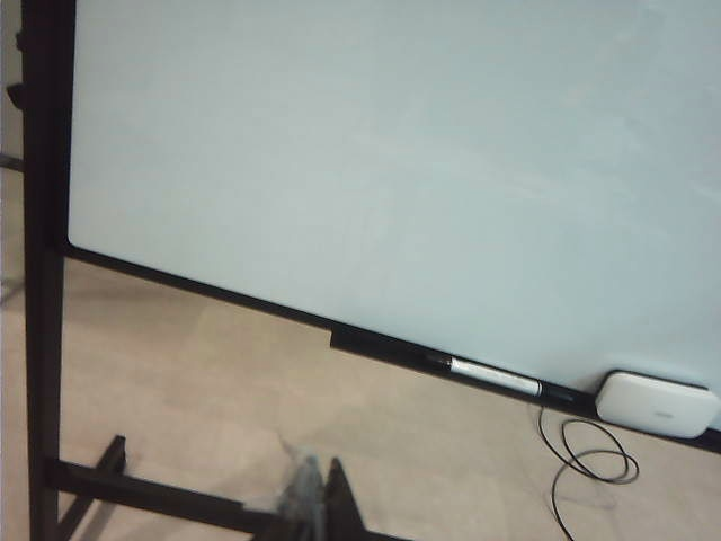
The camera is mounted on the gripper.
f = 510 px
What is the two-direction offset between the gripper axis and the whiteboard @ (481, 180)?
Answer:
4.4 in to the right, 3.2 in down
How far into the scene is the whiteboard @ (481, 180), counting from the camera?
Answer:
19.2 in
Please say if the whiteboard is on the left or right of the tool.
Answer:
right
